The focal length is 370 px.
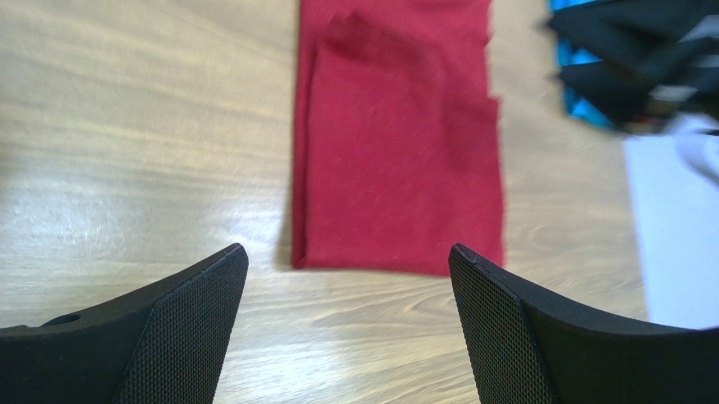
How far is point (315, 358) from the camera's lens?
0.850 ft

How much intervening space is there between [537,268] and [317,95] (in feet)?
1.12

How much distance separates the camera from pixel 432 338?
0.33 meters

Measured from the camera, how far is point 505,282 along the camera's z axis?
0.324ft

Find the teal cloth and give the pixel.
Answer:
(577,59)

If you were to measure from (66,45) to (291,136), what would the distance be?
137 millimetres

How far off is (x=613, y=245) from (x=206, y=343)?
67.5 cm

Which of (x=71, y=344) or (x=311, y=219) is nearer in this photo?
(x=71, y=344)

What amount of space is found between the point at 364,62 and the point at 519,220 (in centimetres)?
26.5

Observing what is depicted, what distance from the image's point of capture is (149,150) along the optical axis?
214 mm

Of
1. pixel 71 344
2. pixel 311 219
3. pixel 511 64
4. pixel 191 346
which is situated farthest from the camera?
pixel 511 64

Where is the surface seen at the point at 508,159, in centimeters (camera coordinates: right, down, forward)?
(18.0, -5.9, 44.6)

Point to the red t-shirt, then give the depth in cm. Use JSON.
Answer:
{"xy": [396, 151], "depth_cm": 33.4}

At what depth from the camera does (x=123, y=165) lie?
205 mm

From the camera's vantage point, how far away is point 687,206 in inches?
24.89

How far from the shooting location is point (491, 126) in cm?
42.3

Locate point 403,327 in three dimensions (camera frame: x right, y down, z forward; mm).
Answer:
(35, 103, 310)

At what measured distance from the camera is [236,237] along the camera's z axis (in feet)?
0.78

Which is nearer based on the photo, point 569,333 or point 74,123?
point 569,333
